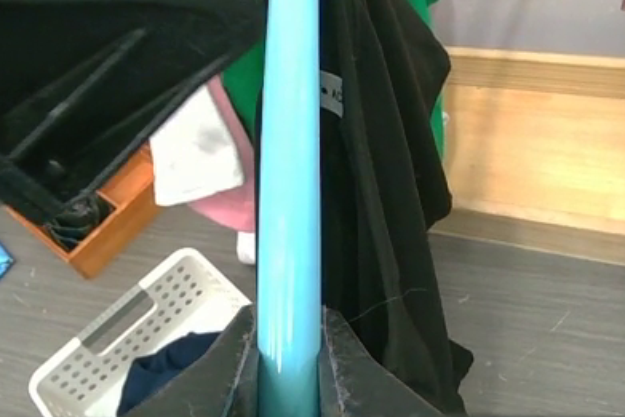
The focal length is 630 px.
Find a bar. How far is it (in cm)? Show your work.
Location: (290, 96)
Endpoints: (256, 239), (320, 239)
Apparent size = 320 − 256 = 64 px
Actual size ≈ 1.2 cm
Distance = focal length × actual size ÷ apparent size = 630 × 1.2 ÷ 64 = 11.8 cm
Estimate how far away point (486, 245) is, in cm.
66.1
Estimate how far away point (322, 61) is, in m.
0.189
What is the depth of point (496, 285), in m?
0.634
